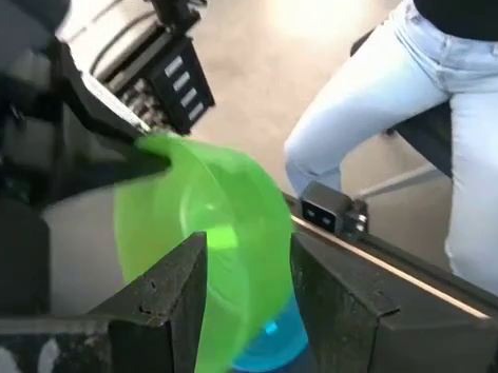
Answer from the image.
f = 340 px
Prompt: Before grasping the blue bowl at pixel (282, 338), should you move the gripper right? Yes or no?
Response: yes

Prompt: How far ahead of your fingertips is the blue bowl at pixel (282, 338), counting only the way the gripper faces? Tell me briefly.
Response: Roughly 0.16 meters.

